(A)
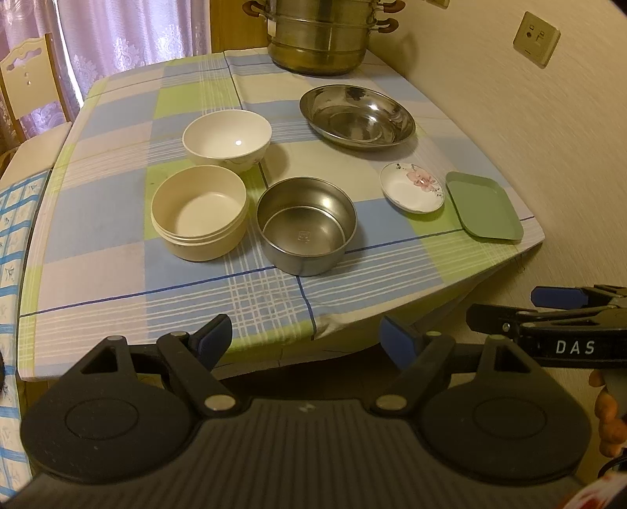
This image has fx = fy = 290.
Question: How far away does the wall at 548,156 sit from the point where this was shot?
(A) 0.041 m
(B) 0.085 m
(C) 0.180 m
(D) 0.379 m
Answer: D

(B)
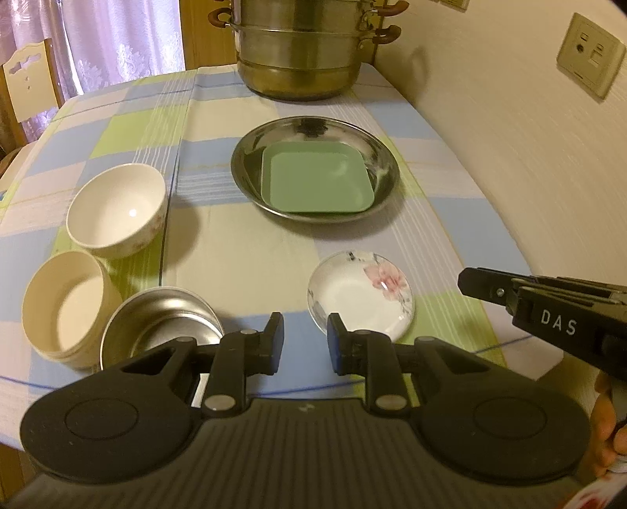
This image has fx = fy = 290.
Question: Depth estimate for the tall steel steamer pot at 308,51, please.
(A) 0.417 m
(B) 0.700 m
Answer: A

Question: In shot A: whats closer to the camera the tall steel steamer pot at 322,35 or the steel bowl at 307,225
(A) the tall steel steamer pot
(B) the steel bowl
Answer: B

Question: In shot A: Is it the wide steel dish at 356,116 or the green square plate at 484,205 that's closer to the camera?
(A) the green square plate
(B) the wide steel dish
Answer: A

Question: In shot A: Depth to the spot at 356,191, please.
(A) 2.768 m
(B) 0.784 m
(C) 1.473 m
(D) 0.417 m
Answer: D

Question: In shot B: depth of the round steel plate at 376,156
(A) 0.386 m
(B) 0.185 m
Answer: A

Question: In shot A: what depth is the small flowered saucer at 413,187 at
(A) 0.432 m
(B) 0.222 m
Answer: A

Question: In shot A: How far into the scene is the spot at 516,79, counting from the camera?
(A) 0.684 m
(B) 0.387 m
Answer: B

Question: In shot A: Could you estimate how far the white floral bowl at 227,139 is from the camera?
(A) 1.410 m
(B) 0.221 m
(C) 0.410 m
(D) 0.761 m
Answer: C

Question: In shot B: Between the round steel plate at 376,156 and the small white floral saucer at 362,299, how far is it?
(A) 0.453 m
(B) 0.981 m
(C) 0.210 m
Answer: C

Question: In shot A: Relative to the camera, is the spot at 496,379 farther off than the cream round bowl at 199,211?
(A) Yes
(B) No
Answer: B

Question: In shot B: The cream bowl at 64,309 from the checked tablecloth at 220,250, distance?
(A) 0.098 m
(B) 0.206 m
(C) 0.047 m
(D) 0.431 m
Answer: B

